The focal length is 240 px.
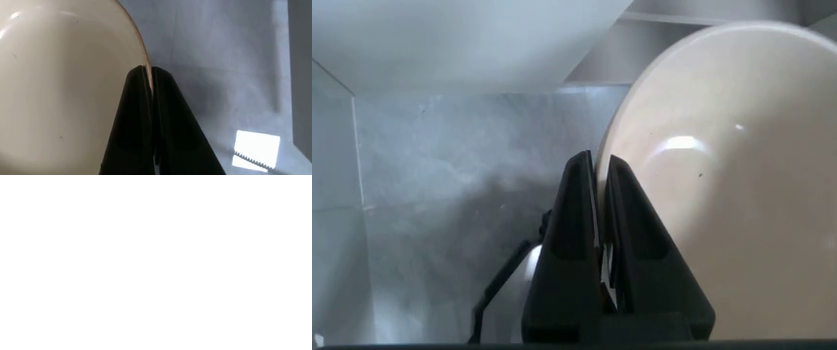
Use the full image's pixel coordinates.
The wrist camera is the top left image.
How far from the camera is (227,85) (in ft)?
2.446

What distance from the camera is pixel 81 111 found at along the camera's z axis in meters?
0.165

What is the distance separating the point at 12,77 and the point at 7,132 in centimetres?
3.9

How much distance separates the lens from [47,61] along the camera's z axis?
0.166 meters

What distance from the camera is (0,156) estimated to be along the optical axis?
0.505ft

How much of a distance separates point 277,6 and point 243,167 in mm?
479

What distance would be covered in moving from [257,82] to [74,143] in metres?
0.663

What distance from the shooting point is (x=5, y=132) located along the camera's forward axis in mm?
159

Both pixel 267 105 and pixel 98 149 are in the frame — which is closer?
pixel 98 149

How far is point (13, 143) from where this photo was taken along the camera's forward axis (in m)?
0.158

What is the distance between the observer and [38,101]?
165 mm

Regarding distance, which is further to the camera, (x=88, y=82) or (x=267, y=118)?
(x=267, y=118)

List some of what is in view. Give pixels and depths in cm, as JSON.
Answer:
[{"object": "shallow dish", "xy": [35, 89], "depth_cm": 16.6}]

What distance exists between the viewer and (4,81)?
0.163 metres

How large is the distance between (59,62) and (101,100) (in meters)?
0.041

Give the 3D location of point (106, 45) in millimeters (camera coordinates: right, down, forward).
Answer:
(-33, -28, 157)

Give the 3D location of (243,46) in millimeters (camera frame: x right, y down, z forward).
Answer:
(244, -118, 719)
